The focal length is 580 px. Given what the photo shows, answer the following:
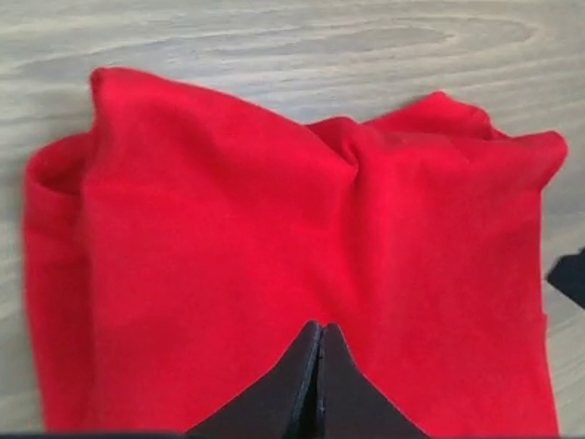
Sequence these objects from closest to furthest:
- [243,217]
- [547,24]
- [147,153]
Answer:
[147,153], [243,217], [547,24]

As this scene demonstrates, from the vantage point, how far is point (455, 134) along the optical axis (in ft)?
0.972

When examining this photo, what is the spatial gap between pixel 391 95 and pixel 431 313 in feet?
0.362

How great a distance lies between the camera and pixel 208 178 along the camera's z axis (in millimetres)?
220

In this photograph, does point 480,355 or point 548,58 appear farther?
point 548,58

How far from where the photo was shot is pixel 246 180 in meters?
0.223

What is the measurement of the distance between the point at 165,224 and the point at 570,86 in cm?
27.7

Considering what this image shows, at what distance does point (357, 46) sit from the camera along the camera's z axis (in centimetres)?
28.5

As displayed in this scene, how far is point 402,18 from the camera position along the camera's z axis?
0.976 feet

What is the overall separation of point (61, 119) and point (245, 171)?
0.070 m

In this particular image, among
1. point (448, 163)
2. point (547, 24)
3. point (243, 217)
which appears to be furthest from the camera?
point (547, 24)

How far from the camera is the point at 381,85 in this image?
290mm

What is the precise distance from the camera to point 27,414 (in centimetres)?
21.5

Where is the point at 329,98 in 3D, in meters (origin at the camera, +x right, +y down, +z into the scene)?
(0.018, -0.056, 0.277)

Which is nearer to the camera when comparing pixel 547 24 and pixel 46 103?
pixel 46 103

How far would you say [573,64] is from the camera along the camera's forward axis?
358mm

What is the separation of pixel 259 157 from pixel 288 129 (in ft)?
0.056

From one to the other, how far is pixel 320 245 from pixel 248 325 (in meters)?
0.045

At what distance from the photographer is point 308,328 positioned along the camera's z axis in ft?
0.453

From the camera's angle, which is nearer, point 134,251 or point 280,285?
point 134,251

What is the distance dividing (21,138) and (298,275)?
0.374 ft

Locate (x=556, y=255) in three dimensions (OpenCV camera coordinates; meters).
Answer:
(0.164, 0.022, 0.347)

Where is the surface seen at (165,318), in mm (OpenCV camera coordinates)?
(-46, 36, 212)
